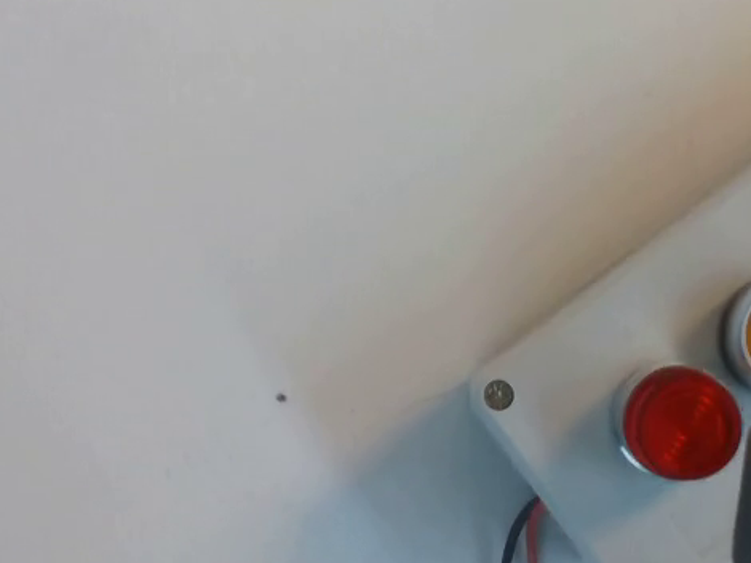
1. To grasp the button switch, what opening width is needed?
1.1 inches.
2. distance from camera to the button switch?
8.5 inches.
